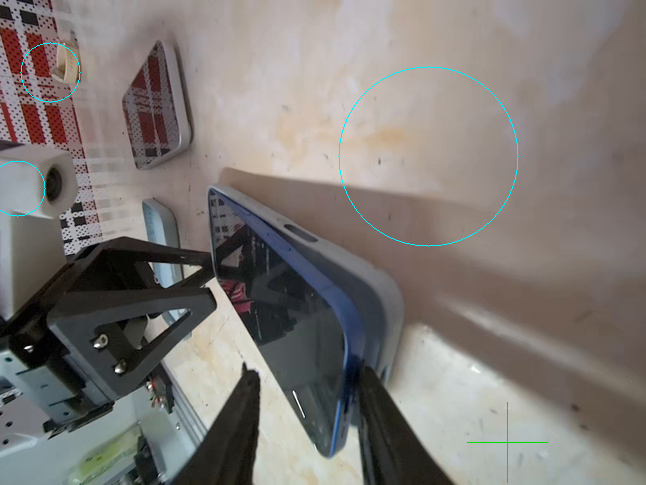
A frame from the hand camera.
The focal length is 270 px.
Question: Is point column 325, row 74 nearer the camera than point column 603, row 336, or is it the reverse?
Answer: point column 603, row 336

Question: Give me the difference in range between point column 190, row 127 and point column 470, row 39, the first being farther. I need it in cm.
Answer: around 12.1 cm

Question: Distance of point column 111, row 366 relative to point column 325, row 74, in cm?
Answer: around 18.7 cm

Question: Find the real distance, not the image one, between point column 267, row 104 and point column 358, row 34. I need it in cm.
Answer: around 5.7 cm

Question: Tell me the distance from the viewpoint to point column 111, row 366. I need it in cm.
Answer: around 15.3 cm

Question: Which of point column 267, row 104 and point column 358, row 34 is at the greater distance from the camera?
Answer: point column 267, row 104

